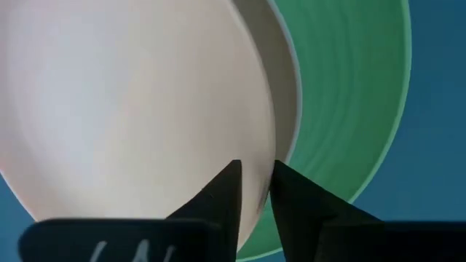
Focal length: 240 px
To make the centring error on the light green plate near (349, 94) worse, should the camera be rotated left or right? Left
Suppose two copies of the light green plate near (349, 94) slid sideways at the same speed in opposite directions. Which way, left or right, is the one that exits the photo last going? Left
